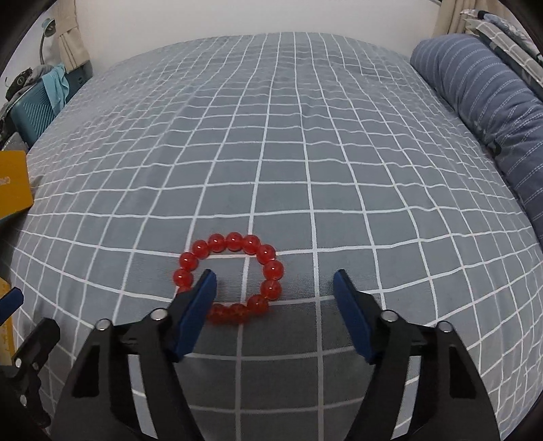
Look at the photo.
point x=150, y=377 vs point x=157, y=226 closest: Point x=150, y=377
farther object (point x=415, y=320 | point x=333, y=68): Point x=333, y=68
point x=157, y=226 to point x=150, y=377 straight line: 146 millimeters
